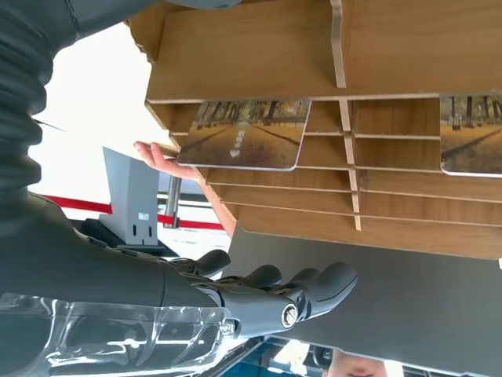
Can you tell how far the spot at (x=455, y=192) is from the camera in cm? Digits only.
17.2
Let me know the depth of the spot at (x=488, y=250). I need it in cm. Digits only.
21.0
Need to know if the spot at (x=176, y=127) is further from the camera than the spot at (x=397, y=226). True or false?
false
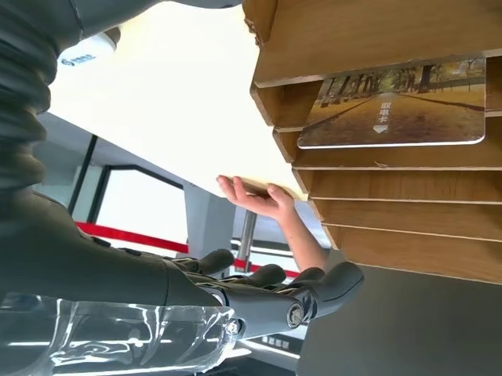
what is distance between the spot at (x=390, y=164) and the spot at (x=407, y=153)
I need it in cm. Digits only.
0.8
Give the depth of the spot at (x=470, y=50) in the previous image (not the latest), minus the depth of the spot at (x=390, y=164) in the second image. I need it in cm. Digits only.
-3.2
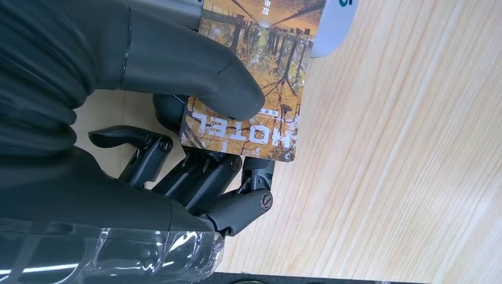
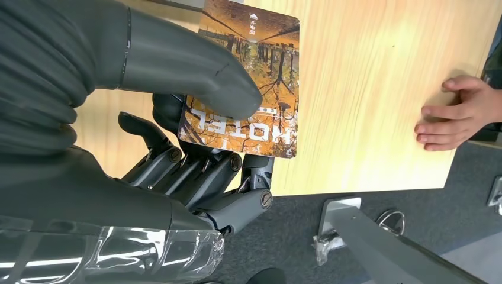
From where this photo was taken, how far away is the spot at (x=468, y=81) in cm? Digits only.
38.3
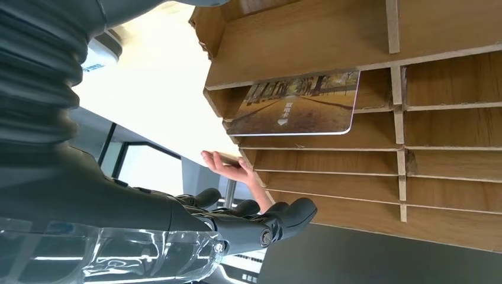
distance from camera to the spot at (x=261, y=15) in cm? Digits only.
14.5
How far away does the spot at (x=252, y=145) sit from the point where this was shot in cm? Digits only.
17.1
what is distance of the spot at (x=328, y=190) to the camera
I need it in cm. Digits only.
18.4
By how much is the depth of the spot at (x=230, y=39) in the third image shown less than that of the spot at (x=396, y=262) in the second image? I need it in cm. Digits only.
8.6
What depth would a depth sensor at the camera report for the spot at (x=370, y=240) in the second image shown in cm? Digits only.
21.2
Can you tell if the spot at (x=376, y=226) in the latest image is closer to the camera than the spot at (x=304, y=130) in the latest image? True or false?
false
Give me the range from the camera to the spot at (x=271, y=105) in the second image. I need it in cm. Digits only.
15.2
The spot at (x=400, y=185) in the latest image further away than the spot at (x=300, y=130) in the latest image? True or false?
true
